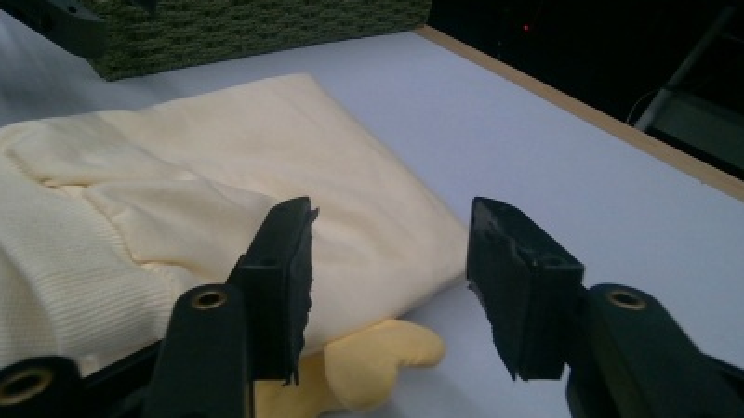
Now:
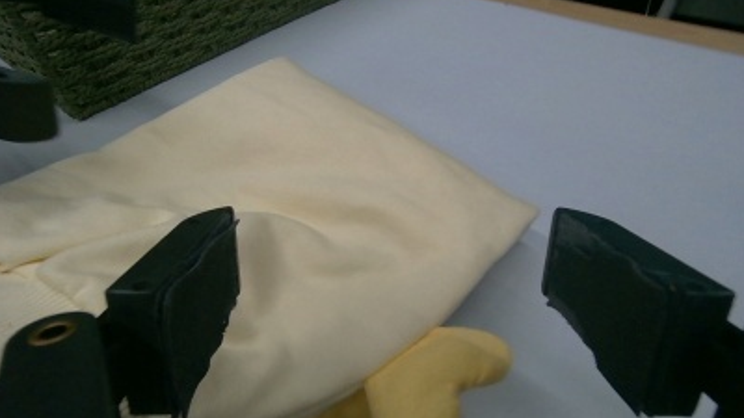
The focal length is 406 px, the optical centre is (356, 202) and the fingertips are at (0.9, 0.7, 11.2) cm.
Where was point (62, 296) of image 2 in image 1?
[102, 215]
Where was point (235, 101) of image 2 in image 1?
[261, 100]
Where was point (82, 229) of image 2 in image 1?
[122, 169]
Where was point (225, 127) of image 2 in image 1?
[249, 119]
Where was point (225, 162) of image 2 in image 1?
[242, 148]
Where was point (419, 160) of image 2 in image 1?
[405, 187]
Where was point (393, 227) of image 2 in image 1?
[373, 234]
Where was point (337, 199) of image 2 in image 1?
[332, 201]
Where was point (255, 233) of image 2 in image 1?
[257, 209]
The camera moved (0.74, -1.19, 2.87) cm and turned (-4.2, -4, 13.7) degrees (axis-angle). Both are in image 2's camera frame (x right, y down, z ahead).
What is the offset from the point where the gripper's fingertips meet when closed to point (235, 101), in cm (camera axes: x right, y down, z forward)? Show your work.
In image 1: (261, 100)
Lens distortion: small
With the camera's turn undone = (261, 100) rotated by (4.2, 4, -13.7) degrees = (264, 92)
Shift in x = 264 - 235 = 29 px
Pixels from centre = 264 - 356 = -92 px
Depth = (focal length * move right - pixels from centre * move ahead) / shift = (406 * 0.74 - (-92) * 2.87) / 29 = (300.44 - (-264.04)) / 29 = 564.48 / 29 = 19.5 cm
Right of the camera = (x - centre x) * depth / focal length = (235 - 356) * 19.5 / 406 = -5.8 cm
Down from the camera = (y - centre y) * depth / focal length = (101 - 202) * 19.5 / 406 = -4.9 cm
From the fingertips = (right, down, depth) - fingertips = (-5.8, -4.9, 19.5) - (0.9, 0.7, 11.2) = (-6.7, -5.6, 8.3) cm
Between the fingers? no
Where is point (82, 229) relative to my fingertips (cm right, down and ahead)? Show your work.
In image 1: (122, 169)
Lens distortion: small
With the camera's turn undone = (122, 169) rotated by (4.2, 4, -13.7) degrees = (153, 192)
Shift in x = 153 - 82 = 71 px
Pixels from centre = 153 - 356 = -203 px
Depth = (focal length * move right - pixels from centre * move ahead) / shift = (406 * 0.74 - (-203) * 2.87) / 71 = (300.44 - (-582.61)) / 71 = 883.05 / 71 = 12.4 cm
Right of the camera = (x - centre x) * depth / focal length = (82 - 356) * 12.4 / 406 = -8.4 cm
Down from the camera = (y - centre y) * depth / focal length = (229 - 202) * 12.4 / 406 = 0.8 cm
From the fingertips = (right, down, depth) - fingertips = (-8.4, 0.8, 12.4) - (0.9, 0.7, 11.2) = (-9.3, 0.1, 1.2) cm
Between the fingers? no
